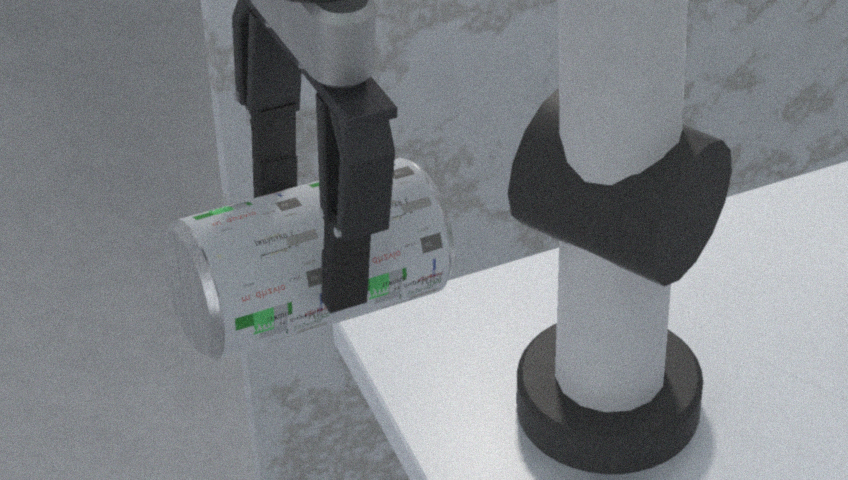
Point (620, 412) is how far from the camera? Roughly 1.31 metres.
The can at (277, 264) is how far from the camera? Roughly 0.91 metres.
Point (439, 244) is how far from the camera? Roughly 0.94 metres.
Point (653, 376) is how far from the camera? Roughly 1.30 metres.
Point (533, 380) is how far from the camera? Roughly 1.33 metres.
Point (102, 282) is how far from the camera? Roughly 2.73 metres.
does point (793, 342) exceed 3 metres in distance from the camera No.
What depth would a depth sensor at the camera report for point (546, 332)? Roughly 1.36 metres.
